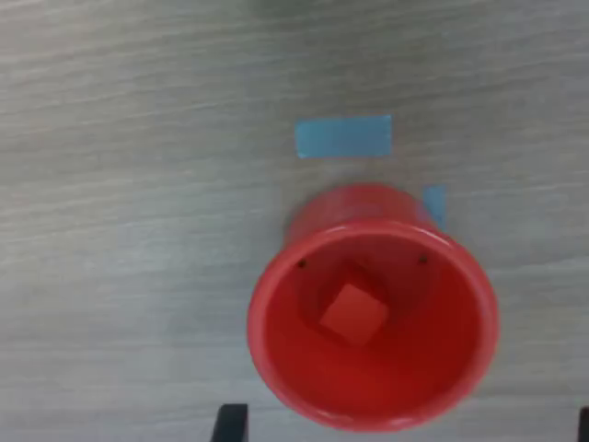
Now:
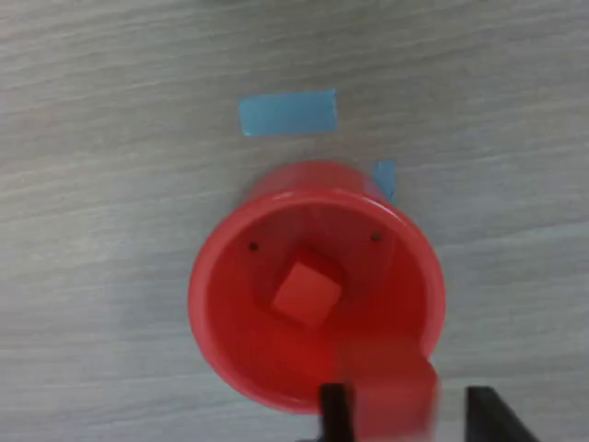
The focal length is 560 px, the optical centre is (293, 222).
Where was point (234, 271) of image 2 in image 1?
[284, 288]
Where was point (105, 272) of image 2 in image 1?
[156, 281]
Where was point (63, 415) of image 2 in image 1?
[107, 415]
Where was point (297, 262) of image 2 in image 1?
[347, 284]
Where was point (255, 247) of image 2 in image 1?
[302, 264]
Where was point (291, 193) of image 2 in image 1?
[355, 226]
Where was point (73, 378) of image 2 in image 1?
[119, 381]
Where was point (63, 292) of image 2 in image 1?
[114, 299]
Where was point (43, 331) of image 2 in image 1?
[93, 335]
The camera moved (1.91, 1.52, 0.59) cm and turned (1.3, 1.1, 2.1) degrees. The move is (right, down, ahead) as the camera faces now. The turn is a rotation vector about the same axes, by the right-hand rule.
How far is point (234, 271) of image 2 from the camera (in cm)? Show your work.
Match in image 1: (284, 288)
Lens distortion: small
With the camera's turn undone = (284, 288) rotated by (-1.3, -1.1, -2.1) degrees = (276, 301)
Parallax in x = 276 − 234 = 42 px
Pixels from centre = 276 − 293 = -17 px
Depth = (focal length × move right − pixels from centre × move ahead) / parallax = (560 × 1.91 − (-17) × 0.59) / 42 = (1069.6 − (-10.03)) / 42 = 1079.63 / 42 = 25.7 cm
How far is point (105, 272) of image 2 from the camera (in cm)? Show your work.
Match in image 1: (156, 281)
Lens distortion: small
With the camera's turn undone = (156, 281) rotated by (-1.3, -1.1, -2.1) degrees = (147, 299)
Parallax in x = 147 − 105 = 42 px
Pixels from centre = 147 − 293 = -146 px
Depth = (focal length × move right − pixels from centre × move ahead) / parallax = (560 × 1.91 − (-146) × 0.59) / 42 = (1069.6 − (-86.14)) / 42 = 1155.74 / 42 = 27.5 cm
